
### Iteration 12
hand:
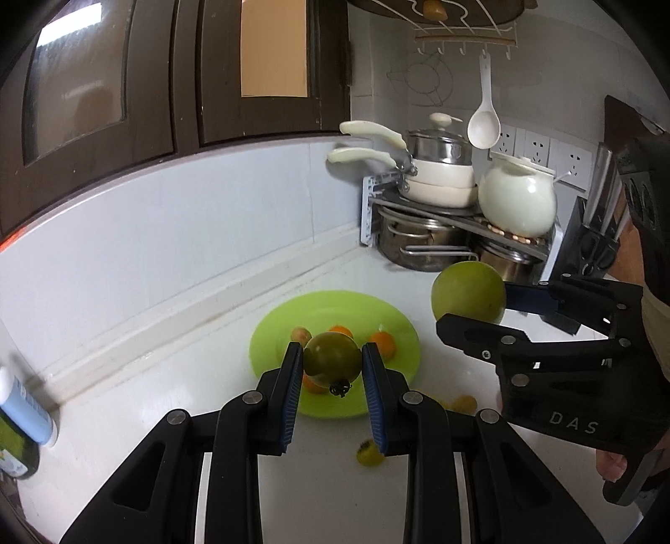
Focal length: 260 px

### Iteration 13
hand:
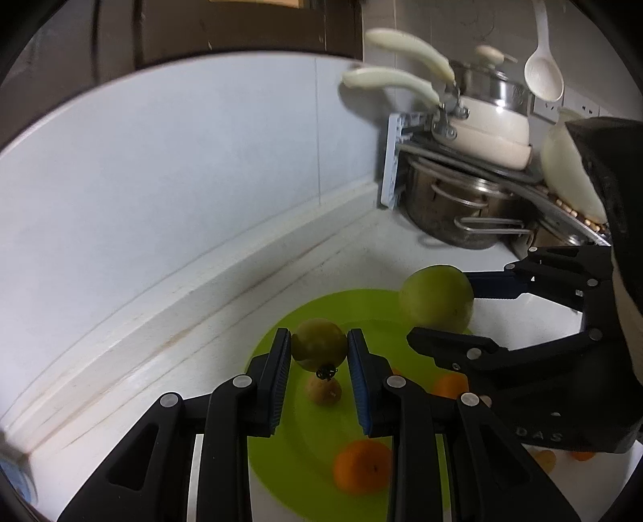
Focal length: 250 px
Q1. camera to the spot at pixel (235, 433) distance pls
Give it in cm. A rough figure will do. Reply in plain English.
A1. Measured from the camera, the spot at pixel (235, 433) is 5 cm away.

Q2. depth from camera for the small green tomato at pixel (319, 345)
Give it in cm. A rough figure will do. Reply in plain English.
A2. The distance from the camera to the small green tomato at pixel (319, 345) is 11 cm.

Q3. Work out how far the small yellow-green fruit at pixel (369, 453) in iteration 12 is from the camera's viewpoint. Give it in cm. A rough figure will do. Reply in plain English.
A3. As far as I can tell, the small yellow-green fruit at pixel (369, 453) in iteration 12 is 20 cm from the camera.

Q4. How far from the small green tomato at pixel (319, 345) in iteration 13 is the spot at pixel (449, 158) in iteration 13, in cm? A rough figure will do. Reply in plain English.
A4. The straight-line distance between the spot at pixel (449, 158) in iteration 13 and the small green tomato at pixel (319, 345) in iteration 13 is 30 cm.

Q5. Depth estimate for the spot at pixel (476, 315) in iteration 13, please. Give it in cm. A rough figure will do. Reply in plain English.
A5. The spot at pixel (476, 315) in iteration 13 appears at a camera distance of 24 cm.

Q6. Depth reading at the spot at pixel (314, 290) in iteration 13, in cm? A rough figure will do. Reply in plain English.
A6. From the lens, the spot at pixel (314, 290) in iteration 13 is about 28 cm away.

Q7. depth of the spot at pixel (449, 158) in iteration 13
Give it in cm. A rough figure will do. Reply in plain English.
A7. The spot at pixel (449, 158) in iteration 13 appears at a camera distance of 27 cm.

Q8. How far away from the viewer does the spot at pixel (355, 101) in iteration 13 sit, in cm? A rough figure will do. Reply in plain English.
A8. The depth of the spot at pixel (355, 101) in iteration 13 is 27 cm.

